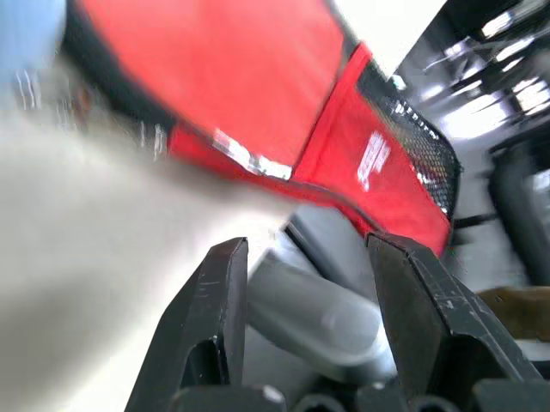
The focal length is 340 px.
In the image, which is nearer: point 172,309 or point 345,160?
point 172,309

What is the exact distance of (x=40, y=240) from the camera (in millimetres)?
121

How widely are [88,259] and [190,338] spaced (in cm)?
8.9

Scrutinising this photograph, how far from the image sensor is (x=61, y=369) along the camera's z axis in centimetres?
11.2

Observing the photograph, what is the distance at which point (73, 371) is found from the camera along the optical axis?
114mm

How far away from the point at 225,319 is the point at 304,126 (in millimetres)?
142

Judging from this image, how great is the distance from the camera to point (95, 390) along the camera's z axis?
11.6 centimetres

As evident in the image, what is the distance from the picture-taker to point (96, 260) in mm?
131

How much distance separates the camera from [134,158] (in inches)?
5.77

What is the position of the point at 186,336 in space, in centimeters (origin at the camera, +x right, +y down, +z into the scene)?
(-1.6, 2.3, 6.1)

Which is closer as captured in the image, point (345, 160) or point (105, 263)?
point (105, 263)

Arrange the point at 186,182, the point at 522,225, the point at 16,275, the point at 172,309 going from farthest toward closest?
the point at 522,225 > the point at 186,182 > the point at 16,275 > the point at 172,309

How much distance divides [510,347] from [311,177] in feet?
0.44

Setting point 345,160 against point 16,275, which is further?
point 345,160

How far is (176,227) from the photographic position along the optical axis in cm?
15.3

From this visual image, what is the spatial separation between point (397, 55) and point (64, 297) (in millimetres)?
298

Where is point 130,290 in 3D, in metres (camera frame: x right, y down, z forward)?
(-0.059, 0.033, 0.135)

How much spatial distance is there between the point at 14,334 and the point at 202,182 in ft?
0.30

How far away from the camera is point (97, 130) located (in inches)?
5.40

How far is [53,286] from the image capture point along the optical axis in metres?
0.12

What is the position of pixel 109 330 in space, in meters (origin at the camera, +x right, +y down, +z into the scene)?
(-0.062, 0.046, 0.126)

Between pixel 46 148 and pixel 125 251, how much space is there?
0.162ft

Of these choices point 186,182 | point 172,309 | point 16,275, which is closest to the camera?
point 172,309
